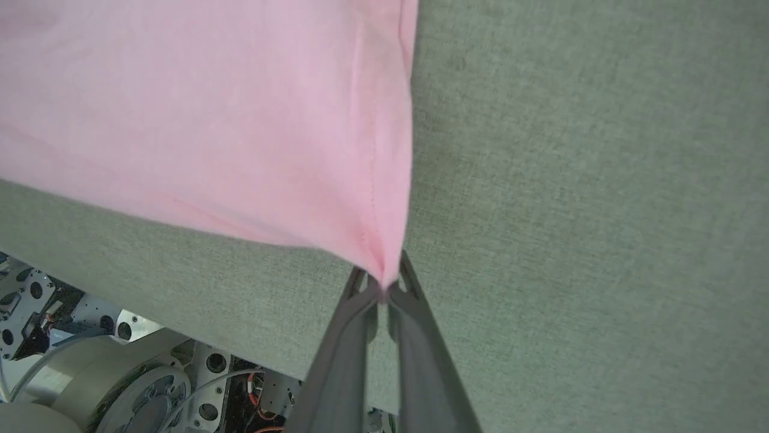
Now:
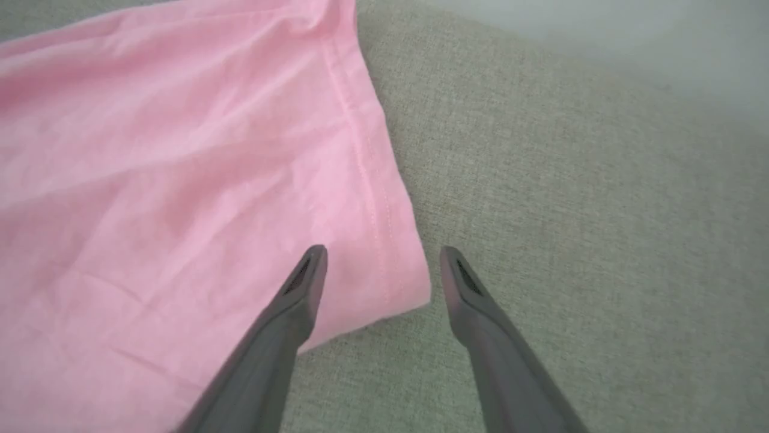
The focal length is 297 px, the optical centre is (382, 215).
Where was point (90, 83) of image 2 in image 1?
out of view
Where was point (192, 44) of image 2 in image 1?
out of view
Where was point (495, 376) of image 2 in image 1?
on the gripper
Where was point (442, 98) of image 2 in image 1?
out of view
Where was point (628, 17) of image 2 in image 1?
out of view
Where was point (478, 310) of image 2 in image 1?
on the gripper
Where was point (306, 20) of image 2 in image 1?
out of view
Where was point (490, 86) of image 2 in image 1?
out of view
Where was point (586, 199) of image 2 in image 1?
out of view
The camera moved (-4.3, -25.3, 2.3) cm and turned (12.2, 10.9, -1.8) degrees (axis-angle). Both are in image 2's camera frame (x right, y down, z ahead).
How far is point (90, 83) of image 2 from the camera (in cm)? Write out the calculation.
Same point in image 1: out of view, so can't triangulate
Depth by eye ≈ 15.4 cm
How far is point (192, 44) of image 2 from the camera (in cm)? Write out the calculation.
Same point in image 1: out of view, so can't triangulate
Depth by eye ≈ 16.3 cm
